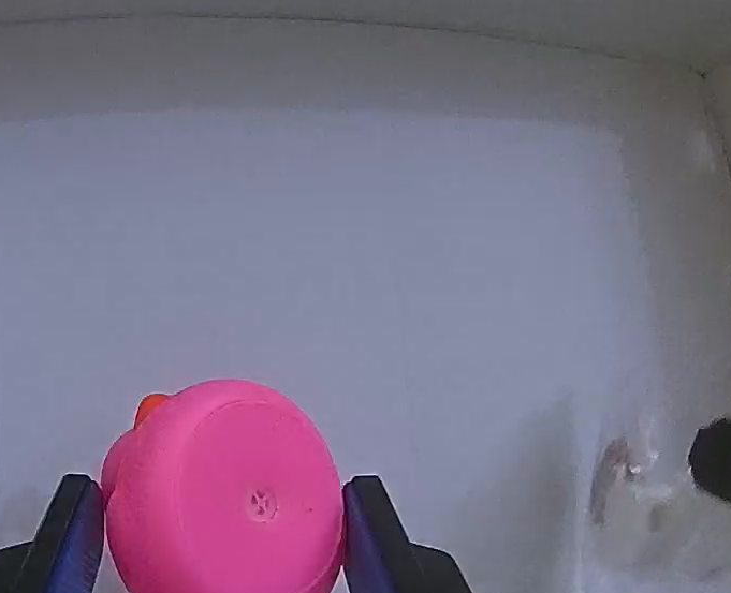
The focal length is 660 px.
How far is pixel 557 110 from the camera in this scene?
0.782ft

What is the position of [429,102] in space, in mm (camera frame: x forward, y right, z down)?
(219, 24, -66)

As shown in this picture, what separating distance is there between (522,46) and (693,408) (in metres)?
0.15

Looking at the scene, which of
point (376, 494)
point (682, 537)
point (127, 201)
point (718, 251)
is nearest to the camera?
point (376, 494)

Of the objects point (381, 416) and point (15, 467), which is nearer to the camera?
point (15, 467)

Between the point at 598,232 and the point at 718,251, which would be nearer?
the point at 598,232

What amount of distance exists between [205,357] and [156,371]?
0.56 inches

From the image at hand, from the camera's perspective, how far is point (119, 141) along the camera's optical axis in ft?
0.60

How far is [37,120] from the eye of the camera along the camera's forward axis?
0.17m

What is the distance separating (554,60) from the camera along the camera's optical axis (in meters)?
0.24

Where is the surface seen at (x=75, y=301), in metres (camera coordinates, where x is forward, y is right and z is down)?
(0.169, -0.079, 0.001)

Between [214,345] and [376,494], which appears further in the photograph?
[214,345]

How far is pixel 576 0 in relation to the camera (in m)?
0.22

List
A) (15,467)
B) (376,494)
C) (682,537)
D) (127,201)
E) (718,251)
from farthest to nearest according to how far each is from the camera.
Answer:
(718,251)
(682,537)
(127,201)
(15,467)
(376,494)

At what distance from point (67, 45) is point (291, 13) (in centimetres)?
7.4

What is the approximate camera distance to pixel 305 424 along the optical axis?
0.11m

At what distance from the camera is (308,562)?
0.10 m

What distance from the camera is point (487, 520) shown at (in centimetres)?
19.0

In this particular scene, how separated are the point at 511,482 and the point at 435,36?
0.15m

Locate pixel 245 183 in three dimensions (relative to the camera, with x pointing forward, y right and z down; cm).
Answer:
(19.2, -3.5, -3.3)

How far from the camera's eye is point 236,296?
0.18 m

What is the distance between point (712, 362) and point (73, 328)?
0.23 metres

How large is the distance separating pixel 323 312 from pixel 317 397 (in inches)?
0.96
